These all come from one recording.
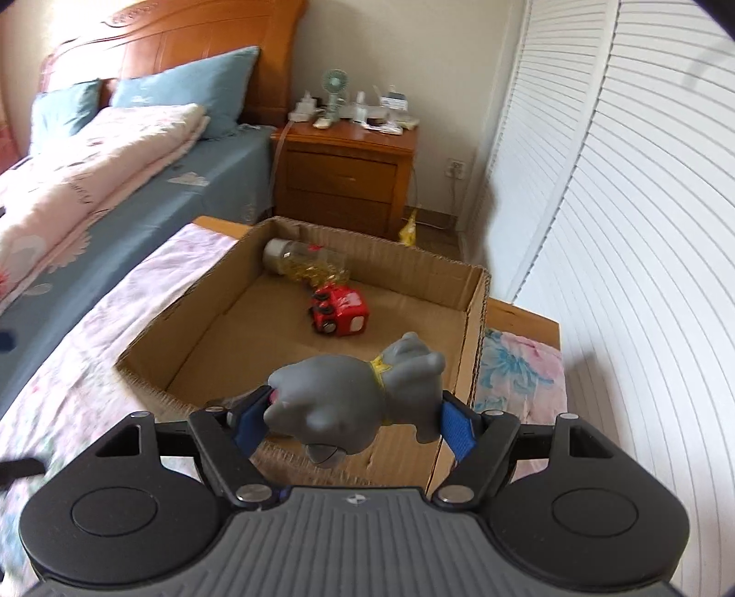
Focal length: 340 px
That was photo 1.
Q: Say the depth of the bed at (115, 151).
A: 681 millimeters
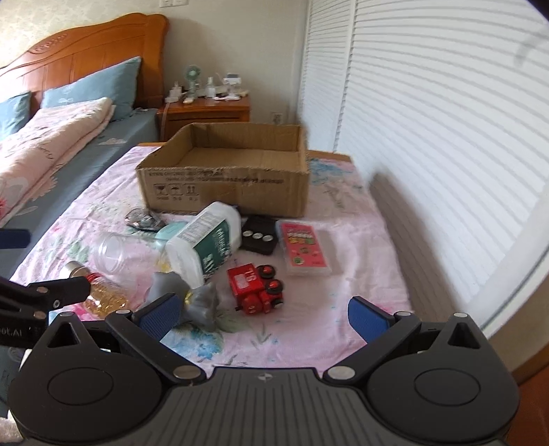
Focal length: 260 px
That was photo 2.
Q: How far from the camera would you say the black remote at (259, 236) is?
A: 346 millimeters
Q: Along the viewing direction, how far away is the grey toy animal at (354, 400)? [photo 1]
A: 111 millimeters
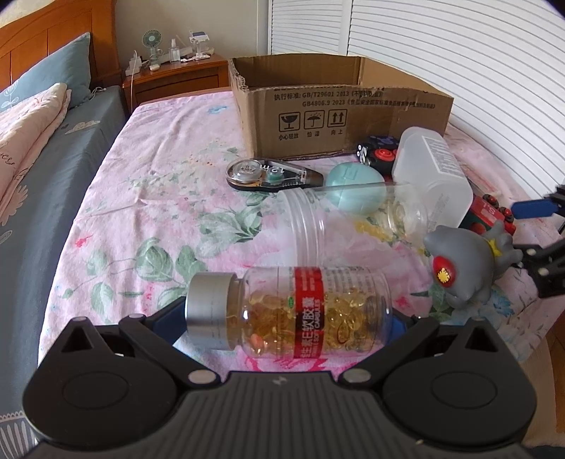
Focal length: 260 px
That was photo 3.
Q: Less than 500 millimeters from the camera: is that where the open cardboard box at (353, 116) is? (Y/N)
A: Y
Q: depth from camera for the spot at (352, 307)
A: 109 millimeters
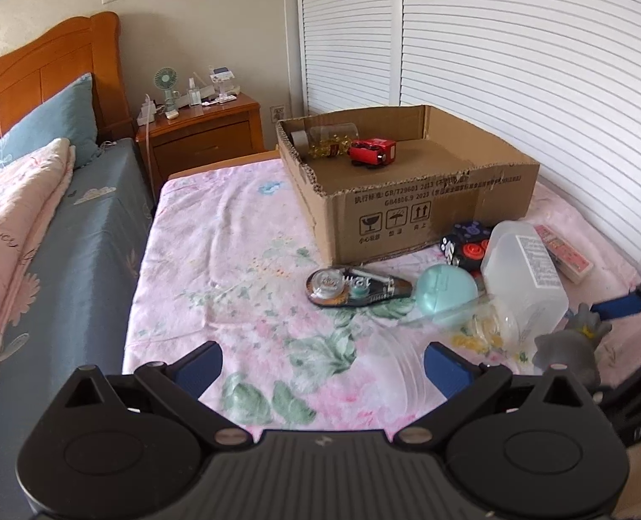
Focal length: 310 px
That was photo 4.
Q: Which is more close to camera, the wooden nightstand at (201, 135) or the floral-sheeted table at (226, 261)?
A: The floral-sheeted table
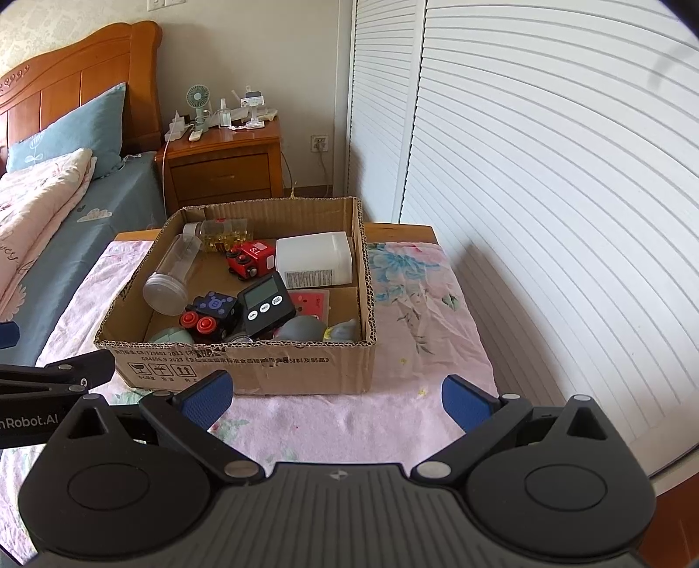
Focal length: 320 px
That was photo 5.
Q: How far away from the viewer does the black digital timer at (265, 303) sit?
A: 312 millimeters
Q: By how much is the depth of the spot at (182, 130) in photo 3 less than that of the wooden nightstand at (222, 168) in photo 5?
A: 765 millimeters
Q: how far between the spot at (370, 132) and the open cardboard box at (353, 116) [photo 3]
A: 31 millimeters
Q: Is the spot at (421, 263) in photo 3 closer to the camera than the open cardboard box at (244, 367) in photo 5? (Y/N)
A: Y
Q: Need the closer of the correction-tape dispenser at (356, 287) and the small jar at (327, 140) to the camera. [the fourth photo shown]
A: The correction-tape dispenser
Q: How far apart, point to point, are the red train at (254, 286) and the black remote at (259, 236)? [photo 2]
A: 102 millimeters
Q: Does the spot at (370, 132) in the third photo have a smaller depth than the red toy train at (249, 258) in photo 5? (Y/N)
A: Y
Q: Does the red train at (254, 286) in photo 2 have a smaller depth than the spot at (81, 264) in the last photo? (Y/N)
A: Y
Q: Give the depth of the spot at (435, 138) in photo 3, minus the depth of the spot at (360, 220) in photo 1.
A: -1031 millimeters
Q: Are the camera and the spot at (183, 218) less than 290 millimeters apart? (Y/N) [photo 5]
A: N
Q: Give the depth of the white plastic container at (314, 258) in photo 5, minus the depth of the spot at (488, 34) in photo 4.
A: -117 millimeters
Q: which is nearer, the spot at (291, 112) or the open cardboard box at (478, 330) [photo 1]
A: The open cardboard box at (478, 330)
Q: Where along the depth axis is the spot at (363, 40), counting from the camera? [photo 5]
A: 973 millimeters
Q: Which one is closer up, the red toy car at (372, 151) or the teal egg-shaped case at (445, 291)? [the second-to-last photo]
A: The teal egg-shaped case
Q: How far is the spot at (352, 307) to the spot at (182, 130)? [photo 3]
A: 316 millimeters
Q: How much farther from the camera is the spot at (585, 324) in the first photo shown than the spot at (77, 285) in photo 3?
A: 304 millimeters
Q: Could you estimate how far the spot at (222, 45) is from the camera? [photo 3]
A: 1197 millimeters
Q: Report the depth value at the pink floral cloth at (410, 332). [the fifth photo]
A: 351 millimeters
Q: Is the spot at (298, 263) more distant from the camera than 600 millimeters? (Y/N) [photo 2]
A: N
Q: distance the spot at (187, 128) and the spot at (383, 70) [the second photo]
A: 518 millimeters
